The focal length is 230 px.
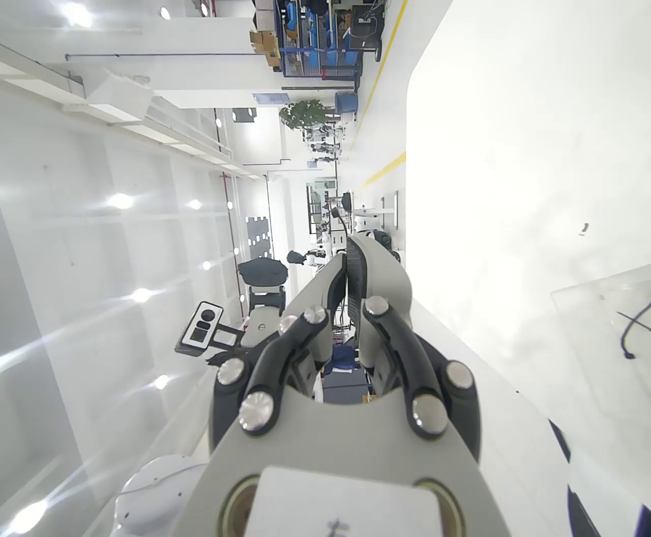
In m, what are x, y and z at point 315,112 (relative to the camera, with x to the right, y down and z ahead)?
(-0.627, -2.897, 4.701)

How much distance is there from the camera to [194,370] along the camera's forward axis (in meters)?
5.361

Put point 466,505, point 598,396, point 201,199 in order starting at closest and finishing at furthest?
point 466,505 < point 598,396 < point 201,199

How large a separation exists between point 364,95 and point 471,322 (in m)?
4.581

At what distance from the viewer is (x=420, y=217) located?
56.1 cm

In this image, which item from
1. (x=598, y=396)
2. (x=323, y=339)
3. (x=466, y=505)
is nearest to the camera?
(x=466, y=505)

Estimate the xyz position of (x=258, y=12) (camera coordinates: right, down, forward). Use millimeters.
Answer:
(-1363, -3752, 3572)

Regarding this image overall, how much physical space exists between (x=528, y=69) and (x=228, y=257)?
783.7cm

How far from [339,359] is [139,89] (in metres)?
5.150

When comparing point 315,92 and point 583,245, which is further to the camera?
point 315,92

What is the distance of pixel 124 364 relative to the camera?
13.050 ft

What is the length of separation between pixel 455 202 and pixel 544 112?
0.588 ft

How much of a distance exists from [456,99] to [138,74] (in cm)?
572.1

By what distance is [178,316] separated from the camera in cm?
511.9

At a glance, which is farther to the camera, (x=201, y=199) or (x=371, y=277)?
(x=201, y=199)

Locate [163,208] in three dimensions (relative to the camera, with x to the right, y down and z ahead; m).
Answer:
(-4.029, -0.952, 5.008)

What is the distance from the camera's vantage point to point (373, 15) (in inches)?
110.23

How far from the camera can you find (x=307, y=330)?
0.261 feet

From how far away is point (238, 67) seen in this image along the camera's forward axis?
4.021m

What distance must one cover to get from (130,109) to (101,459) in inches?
217.37

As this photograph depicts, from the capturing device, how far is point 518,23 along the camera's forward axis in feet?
0.854

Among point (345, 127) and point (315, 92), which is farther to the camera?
point (345, 127)

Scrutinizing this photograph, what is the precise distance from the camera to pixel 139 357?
4223 mm
